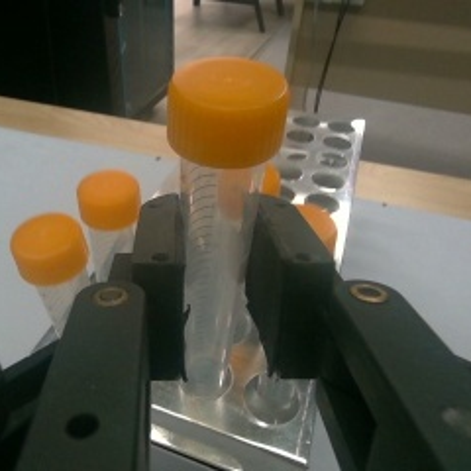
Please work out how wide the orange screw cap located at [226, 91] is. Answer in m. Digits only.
0.018

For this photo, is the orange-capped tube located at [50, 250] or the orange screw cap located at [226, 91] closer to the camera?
orange screw cap

